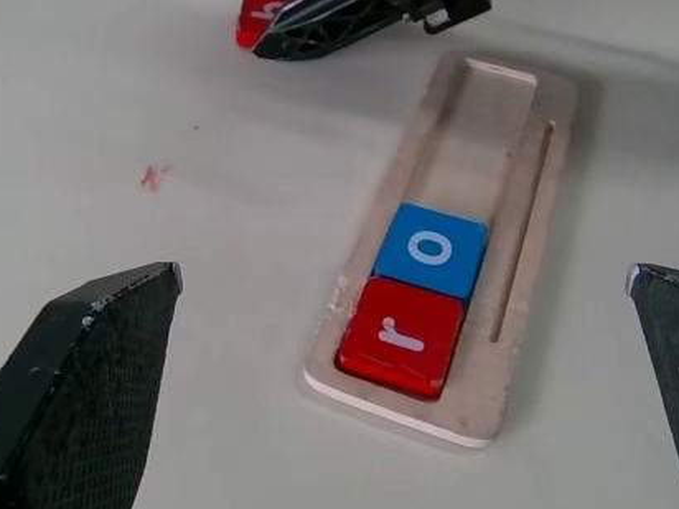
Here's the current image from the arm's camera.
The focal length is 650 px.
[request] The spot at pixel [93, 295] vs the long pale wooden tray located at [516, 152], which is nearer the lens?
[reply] the spot at pixel [93, 295]
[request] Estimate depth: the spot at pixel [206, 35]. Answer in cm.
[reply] 28.3 centimetres
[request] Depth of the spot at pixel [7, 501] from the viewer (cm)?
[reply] 5.8 centimetres
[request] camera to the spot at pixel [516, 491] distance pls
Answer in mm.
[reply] 177 millimetres
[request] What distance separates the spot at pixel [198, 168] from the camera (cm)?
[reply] 23.9 centimetres
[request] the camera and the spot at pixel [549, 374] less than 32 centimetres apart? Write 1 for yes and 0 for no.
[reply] 1
